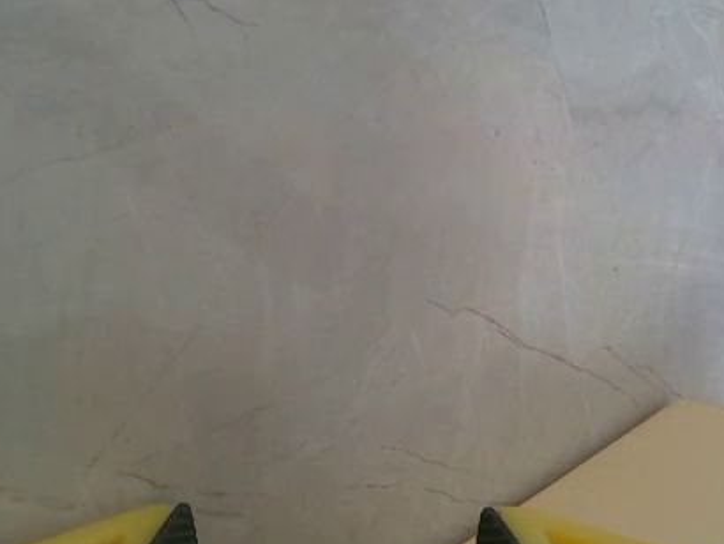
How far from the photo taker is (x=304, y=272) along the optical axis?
9.8 centimetres

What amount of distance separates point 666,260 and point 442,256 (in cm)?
7.2

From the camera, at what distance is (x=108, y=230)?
0.080m

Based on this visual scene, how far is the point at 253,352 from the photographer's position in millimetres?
94

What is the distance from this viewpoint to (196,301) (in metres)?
0.088

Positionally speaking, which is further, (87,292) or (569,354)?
(569,354)

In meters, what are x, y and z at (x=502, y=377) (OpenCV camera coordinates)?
(0.026, 0.019, 0.128)

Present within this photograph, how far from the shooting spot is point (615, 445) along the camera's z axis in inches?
6.09

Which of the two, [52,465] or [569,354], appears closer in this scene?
[52,465]

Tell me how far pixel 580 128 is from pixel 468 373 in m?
0.052

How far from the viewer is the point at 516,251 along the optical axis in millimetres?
127

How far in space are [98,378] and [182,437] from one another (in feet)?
0.047

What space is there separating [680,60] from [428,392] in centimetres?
9.5

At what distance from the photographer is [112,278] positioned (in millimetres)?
81

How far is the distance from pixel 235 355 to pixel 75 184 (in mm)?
31

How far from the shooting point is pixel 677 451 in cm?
15.1

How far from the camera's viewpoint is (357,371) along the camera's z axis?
0.106 m

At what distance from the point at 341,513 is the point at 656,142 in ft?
0.337

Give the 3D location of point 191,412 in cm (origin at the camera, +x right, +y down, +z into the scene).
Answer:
(-2.2, 1.8, 8.9)

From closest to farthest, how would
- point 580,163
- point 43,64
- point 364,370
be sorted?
point 43,64 → point 364,370 → point 580,163

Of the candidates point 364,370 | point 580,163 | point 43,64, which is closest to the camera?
point 43,64

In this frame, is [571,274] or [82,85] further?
[571,274]

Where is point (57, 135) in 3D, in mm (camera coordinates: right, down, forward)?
(-34, -15, 75)
